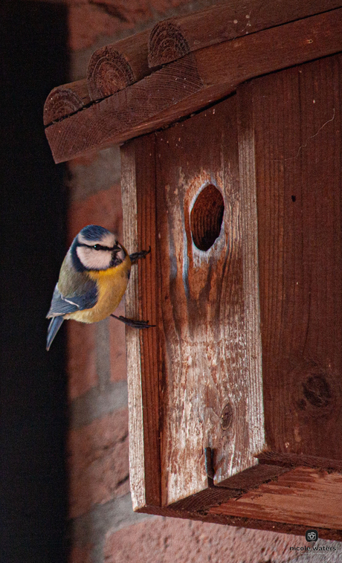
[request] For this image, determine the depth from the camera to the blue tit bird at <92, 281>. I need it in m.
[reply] 0.567 m
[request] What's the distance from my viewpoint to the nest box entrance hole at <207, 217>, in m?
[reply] 0.498 m
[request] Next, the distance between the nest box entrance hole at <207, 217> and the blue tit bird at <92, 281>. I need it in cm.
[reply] 9.6 cm
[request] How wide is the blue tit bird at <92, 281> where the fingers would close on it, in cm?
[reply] 5.8 cm
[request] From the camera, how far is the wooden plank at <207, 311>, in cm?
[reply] 48.0 cm
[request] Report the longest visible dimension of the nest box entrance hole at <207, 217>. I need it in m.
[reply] 0.032 m
